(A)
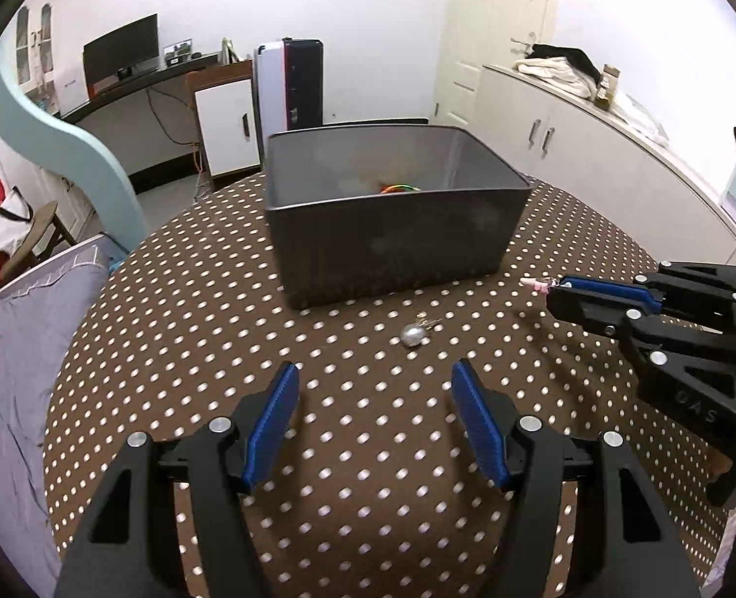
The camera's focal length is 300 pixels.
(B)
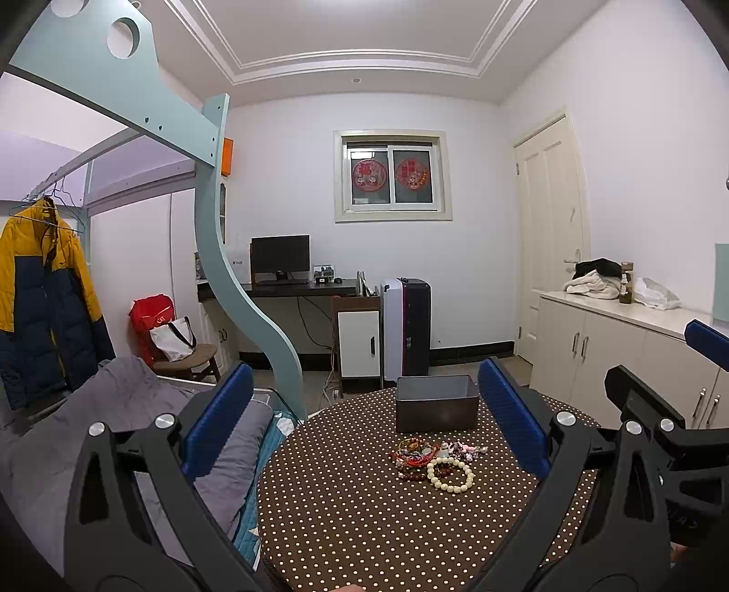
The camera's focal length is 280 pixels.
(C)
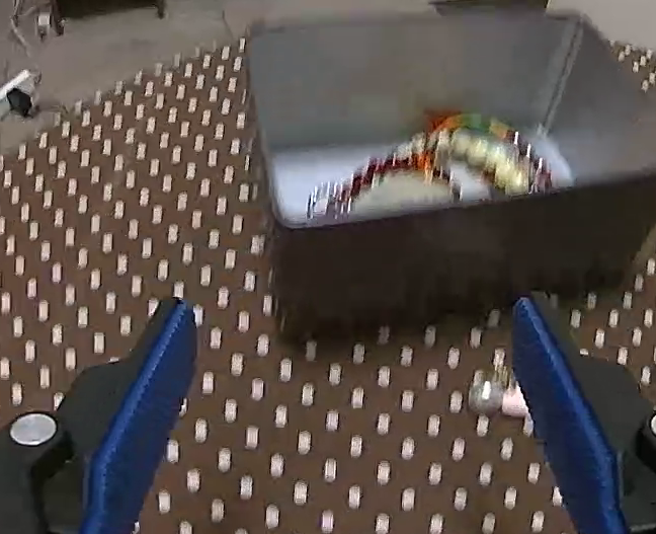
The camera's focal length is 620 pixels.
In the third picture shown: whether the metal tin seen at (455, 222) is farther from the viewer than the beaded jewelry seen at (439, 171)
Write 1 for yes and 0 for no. 0
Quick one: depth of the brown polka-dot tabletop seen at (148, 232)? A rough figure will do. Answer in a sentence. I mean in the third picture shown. In camera coordinates, the brown polka-dot tabletop seen at (148, 232) has a depth of 23cm.
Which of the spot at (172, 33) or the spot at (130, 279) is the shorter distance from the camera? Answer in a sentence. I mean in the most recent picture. Out of the spot at (172, 33) and the spot at (130, 279), closest to the camera is the spot at (130, 279).
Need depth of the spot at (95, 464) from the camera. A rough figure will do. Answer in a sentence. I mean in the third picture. The distance from the camera to the spot at (95, 464) is 8cm.
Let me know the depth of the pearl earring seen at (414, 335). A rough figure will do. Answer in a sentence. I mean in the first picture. The camera sees the pearl earring seen at (414, 335) at a depth of 15cm.
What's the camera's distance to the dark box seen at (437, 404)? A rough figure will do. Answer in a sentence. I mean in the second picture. The estimated depth of the dark box seen at (437, 404) from the camera is 41cm.
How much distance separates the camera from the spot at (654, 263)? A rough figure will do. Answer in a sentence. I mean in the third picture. The distance from the camera to the spot at (654, 263) is 24cm.
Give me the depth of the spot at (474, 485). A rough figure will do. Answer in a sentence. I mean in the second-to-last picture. The distance from the camera to the spot at (474, 485) comes out to 28cm.
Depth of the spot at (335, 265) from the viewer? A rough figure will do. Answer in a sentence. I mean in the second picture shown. The camera depth at the spot at (335, 265) is 234cm.
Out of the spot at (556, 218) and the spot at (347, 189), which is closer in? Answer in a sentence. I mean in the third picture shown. The spot at (556, 218) and the spot at (347, 189) differ in depth, and the closer of them is the spot at (556, 218).
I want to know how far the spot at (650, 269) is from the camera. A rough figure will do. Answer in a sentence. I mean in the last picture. The spot at (650, 269) appears at a camera distance of 24cm.
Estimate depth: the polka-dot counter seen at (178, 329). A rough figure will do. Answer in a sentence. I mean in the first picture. From the lens, the polka-dot counter seen at (178, 329) is about 15cm away.
